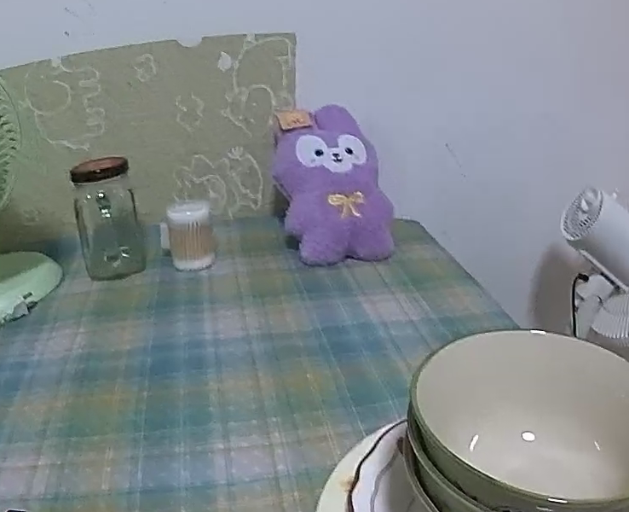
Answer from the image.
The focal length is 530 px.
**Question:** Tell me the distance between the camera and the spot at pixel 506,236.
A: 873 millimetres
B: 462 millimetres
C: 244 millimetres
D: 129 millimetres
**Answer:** A

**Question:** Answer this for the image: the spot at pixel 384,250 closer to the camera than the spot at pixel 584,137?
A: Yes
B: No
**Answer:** A

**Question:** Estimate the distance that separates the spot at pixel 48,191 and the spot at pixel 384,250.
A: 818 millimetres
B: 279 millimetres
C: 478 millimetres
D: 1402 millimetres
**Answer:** C

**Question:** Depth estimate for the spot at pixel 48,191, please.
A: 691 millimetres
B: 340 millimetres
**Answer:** A

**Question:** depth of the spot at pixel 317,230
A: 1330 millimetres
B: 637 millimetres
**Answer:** B

